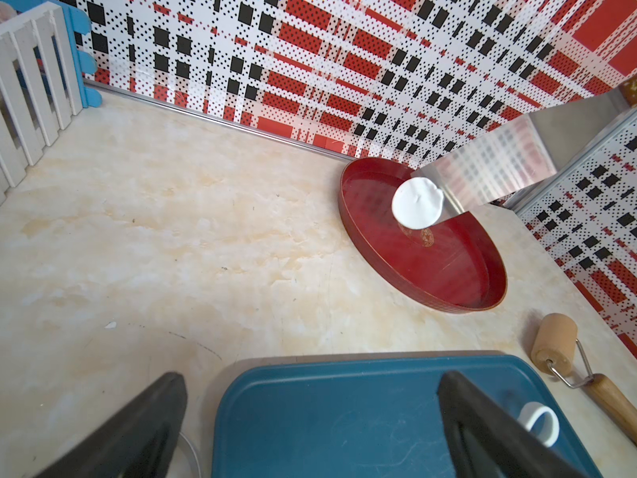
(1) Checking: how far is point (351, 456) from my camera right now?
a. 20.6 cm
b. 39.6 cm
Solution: a
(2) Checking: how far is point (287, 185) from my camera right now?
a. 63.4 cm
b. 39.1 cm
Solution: b
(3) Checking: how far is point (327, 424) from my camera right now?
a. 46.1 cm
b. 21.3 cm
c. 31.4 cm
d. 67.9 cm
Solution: b
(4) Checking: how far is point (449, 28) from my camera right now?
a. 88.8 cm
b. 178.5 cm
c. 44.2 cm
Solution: c
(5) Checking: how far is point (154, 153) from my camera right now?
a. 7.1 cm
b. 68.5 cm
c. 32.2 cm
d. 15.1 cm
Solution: c
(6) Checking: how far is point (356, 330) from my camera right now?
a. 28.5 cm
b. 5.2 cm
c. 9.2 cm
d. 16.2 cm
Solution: a
